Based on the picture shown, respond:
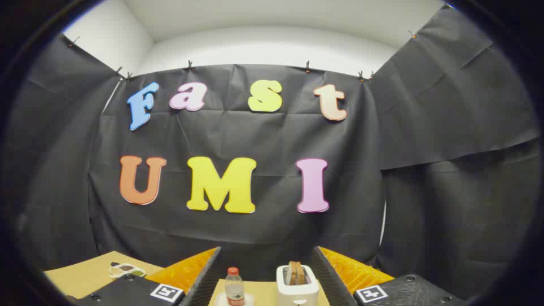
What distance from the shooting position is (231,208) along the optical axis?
78.8 centimetres

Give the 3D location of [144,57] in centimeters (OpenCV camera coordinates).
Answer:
(-119.8, -108.6, 114.9)

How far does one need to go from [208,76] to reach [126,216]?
3.478ft

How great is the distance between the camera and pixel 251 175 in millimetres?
842

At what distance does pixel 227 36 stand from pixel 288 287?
183.8 cm

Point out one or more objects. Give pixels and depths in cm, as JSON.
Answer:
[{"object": "plastic bottle", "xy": [233, 288], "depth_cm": 36.9}, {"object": "white toaster", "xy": [297, 291], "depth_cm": 34.7}]

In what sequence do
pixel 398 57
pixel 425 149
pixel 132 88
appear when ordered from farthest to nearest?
pixel 132 88
pixel 398 57
pixel 425 149

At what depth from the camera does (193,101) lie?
3.017 feet

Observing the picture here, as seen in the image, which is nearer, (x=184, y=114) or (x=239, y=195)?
(x=239, y=195)

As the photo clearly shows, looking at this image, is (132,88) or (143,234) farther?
(132,88)

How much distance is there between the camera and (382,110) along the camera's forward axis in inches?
33.73

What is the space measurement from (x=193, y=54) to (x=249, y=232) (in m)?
1.439

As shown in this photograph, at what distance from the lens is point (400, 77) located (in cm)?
67.9

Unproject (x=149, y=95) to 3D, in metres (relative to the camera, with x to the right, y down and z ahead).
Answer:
(-0.776, -0.443, 0.913)

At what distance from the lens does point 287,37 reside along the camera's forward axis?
121.4 cm

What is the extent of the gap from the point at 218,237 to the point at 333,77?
1241mm

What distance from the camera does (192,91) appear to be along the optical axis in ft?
3.081

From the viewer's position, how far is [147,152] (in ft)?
2.674
